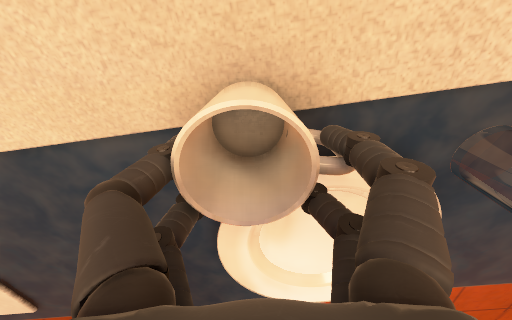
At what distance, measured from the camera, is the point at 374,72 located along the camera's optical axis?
14.7 centimetres

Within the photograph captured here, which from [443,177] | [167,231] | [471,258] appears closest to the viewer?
[167,231]

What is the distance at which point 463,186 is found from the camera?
208mm

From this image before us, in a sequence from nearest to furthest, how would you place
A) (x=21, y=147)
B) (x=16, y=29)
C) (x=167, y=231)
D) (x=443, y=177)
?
(x=167, y=231)
(x=16, y=29)
(x=21, y=147)
(x=443, y=177)

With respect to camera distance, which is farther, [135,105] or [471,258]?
[471,258]

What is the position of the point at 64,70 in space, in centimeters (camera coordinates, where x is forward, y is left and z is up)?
(14.5, 14.8, 6.9)

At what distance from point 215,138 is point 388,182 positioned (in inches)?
5.35

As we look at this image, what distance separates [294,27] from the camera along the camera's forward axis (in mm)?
132

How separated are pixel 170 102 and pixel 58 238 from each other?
26.0 centimetres

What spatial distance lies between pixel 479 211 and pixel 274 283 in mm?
275

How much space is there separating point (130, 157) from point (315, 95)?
0.611 feet

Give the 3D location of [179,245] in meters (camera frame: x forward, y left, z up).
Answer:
(0.103, 0.042, -0.047)

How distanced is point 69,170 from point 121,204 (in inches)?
7.89

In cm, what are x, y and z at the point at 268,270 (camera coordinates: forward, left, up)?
(26.4, -1.8, -15.6)

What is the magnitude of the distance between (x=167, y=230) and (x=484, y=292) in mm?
3004

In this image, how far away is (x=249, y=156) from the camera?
181mm

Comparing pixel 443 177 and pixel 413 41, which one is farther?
pixel 443 177

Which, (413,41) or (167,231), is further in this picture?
(413,41)

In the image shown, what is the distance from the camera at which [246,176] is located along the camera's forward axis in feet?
0.51

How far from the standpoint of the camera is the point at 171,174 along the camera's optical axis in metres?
0.10

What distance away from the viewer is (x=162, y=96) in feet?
0.51

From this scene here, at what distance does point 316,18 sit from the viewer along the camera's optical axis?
0.13 meters

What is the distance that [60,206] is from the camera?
0.22 metres
